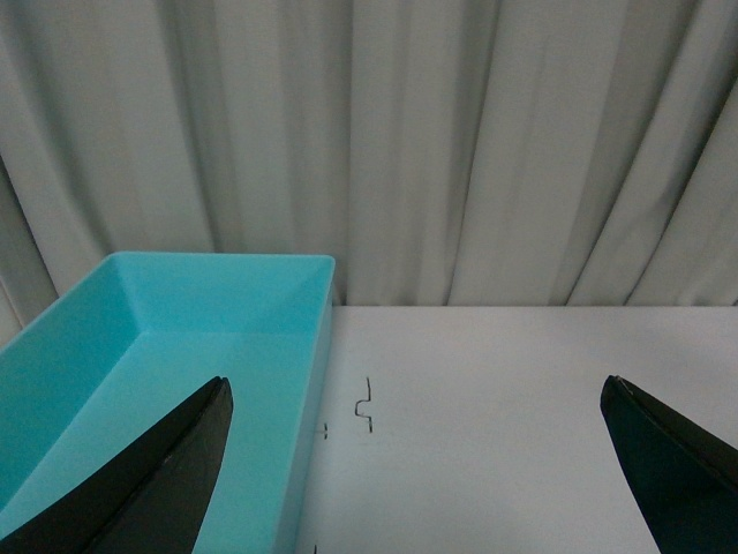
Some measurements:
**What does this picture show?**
It shows a view between two dark gripper fingers of an empty, open turquoise box on a white surface in front of a grey curtain.

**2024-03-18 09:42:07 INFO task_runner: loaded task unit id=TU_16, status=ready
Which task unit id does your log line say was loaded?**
TU_16

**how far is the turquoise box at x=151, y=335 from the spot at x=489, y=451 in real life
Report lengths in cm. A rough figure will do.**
38 cm

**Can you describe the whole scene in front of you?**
An open container stands on the left side of a pale, flat surface, which has a few small dark marks on it. Behind them hangs a light grey curtain with vertical folds. Two dark gripper fingers reach in from the lower corners.

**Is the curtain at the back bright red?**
No, it's light grey.

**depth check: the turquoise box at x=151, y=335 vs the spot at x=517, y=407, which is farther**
the turquoise box at x=151, y=335

